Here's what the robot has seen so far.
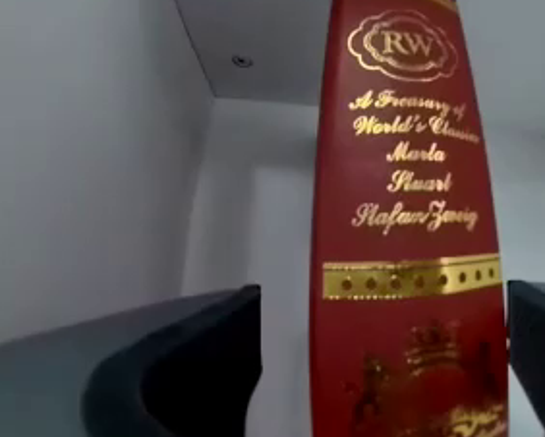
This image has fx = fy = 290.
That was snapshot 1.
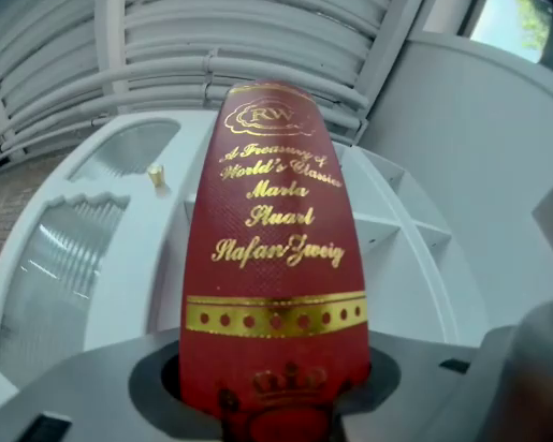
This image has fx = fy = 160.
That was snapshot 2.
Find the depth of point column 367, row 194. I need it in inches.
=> Around 15.2in.
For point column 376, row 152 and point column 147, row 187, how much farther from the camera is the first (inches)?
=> Around 35.1in.
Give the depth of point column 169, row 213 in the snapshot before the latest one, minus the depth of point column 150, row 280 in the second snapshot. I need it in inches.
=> 4.0in.
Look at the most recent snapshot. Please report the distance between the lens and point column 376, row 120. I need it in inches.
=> Around 40.9in.
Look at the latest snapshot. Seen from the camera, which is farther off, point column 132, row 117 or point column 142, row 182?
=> Point column 132, row 117.
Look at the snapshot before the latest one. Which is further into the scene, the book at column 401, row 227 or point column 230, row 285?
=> Point column 230, row 285.
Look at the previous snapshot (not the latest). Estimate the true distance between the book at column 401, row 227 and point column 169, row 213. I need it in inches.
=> Around 6.6in.
